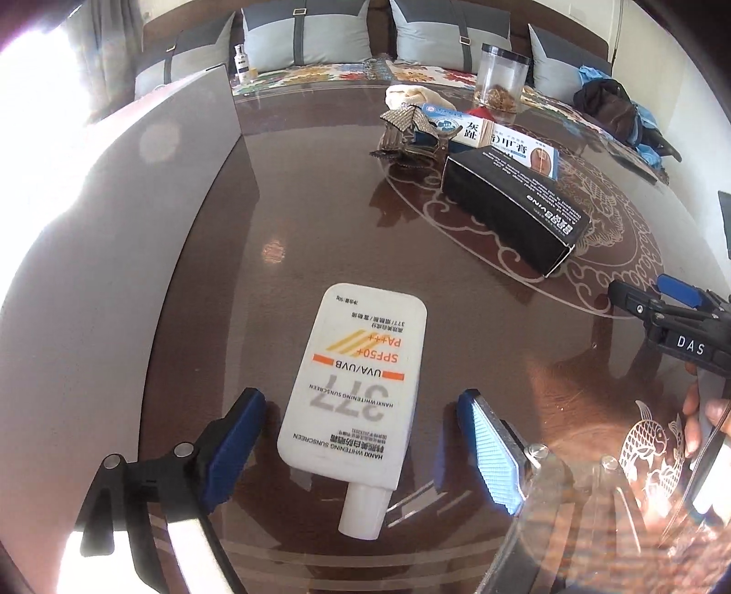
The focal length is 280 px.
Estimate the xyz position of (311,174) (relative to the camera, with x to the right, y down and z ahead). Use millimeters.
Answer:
(-43, -110, 214)

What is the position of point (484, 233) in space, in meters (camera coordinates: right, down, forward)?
(0.083, -0.050, 0.176)

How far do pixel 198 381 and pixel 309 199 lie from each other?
145 millimetres

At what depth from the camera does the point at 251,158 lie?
0.23 m

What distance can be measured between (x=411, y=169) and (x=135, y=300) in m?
0.22

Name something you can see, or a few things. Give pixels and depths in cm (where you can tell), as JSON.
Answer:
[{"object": "glass-topped table", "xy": [237, 256]}, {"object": "white sunscreen tube", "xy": [358, 388], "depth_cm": 9.1}]

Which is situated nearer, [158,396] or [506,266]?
[158,396]

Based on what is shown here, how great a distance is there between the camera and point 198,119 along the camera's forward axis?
165mm

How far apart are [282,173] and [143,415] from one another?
0.690 ft

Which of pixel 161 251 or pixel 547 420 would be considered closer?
pixel 547 420

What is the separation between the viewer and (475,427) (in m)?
0.10

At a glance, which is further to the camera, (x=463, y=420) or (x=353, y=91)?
(x=353, y=91)

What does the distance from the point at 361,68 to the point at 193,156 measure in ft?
2.96

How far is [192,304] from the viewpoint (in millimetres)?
149

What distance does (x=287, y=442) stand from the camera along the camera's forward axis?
0.08 meters

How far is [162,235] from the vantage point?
0.14 meters

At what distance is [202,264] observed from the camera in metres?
0.17

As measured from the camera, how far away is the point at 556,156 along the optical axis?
0.635 ft
